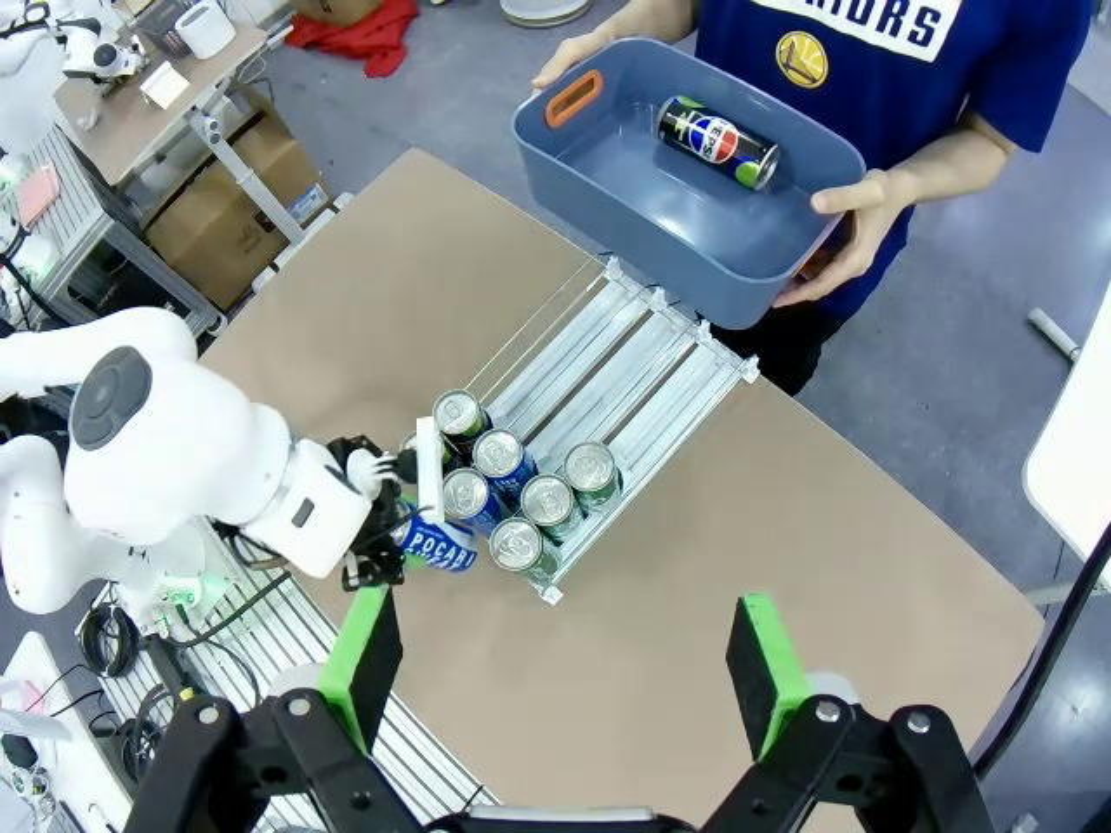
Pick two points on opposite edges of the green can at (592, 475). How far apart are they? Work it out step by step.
Actual size: about 4.7 cm
Opposite edges: (571, 487), (614, 465)
Size in the image = sqrt((614 - 571)^2 + (487 - 465)^2) = 48 px
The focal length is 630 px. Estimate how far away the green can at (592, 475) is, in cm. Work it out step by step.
Depth = focal length * actual size / size in the image = 630 * 4.7 / 48 = 61.7 cm
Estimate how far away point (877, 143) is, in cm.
54.4
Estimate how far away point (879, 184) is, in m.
0.452
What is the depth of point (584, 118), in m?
0.587
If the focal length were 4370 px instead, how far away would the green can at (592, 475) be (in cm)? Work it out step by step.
Depth = focal length * actual size / size in the image = 4370 * 4.7 / 48 = 427.9 cm
